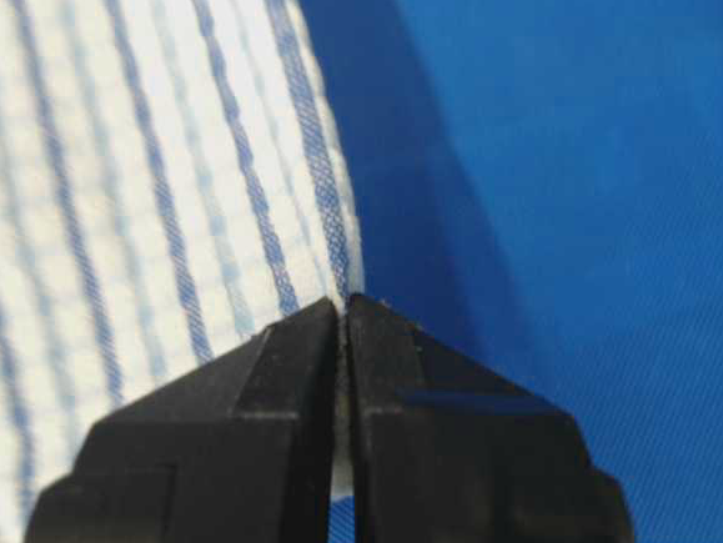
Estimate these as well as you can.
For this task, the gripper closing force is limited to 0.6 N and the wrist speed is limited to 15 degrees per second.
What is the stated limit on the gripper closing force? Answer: The gripper closing force is limited to 0.6 N.
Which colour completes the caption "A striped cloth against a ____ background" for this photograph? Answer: Blue
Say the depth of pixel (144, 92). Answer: 19.3 centimeters
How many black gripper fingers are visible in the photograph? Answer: Two
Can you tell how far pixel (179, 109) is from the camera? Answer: 19.1 centimeters
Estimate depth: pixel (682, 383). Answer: 19.5 centimeters
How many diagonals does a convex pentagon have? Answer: A convex pentagon has five diagonals.
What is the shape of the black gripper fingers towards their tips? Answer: Tapered and angular
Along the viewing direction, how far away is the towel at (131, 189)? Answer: 19.1 centimeters
